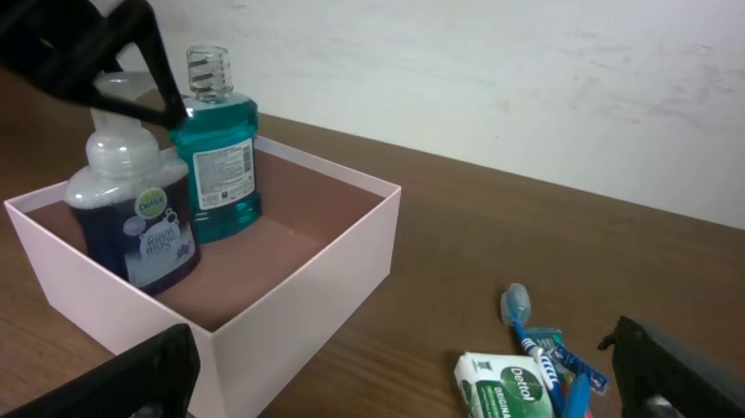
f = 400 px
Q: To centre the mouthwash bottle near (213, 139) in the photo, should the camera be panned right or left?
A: left
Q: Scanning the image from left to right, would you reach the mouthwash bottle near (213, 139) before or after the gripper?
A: before
